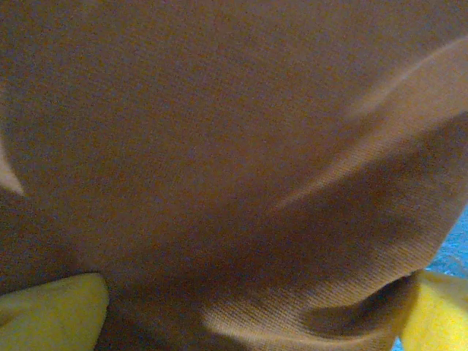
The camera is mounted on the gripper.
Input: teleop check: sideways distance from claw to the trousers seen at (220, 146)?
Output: For the trousers seen at (220, 146): 7 mm left.
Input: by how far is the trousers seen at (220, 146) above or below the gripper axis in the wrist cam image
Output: Jog 39 mm up.
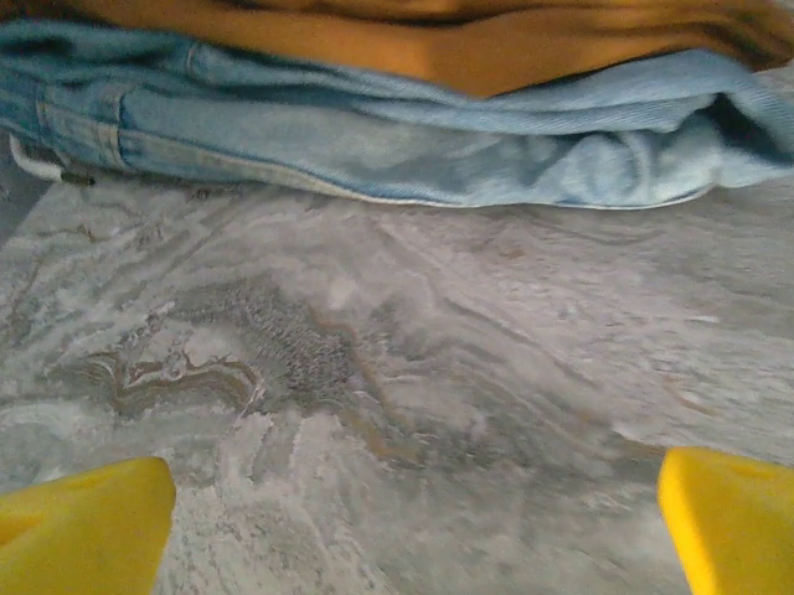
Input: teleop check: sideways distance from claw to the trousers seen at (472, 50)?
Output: For the trousers seen at (472, 50): 23 mm right.
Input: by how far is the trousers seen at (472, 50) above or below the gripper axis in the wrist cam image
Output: Jog 77 mm up.
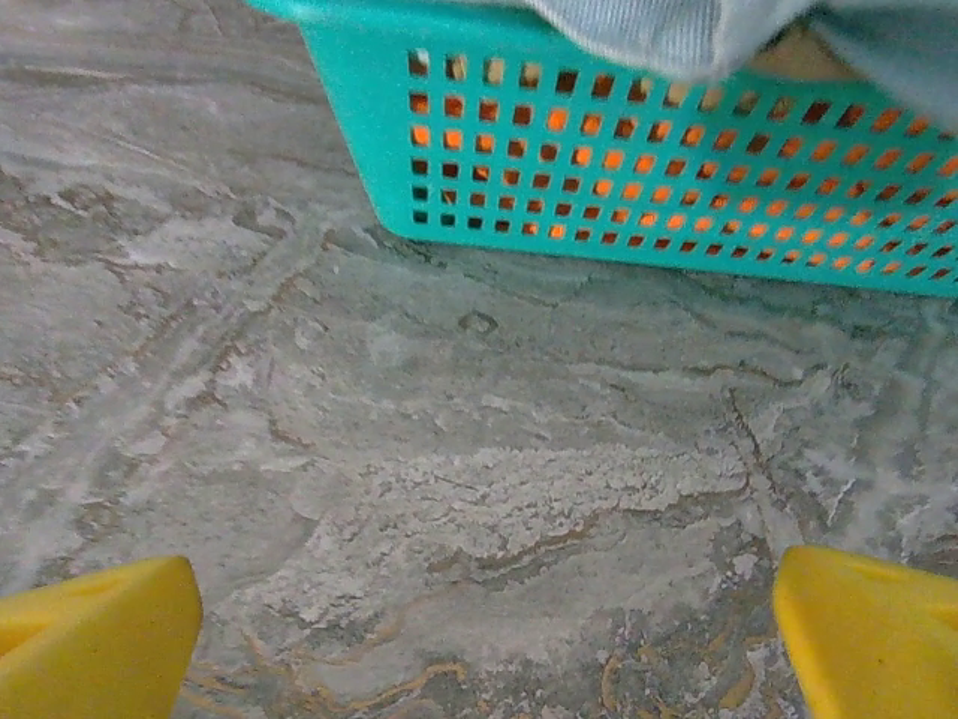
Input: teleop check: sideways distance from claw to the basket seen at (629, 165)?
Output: For the basket seen at (629, 165): 49 mm right.
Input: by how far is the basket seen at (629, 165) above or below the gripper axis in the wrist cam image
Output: Jog 48 mm up.
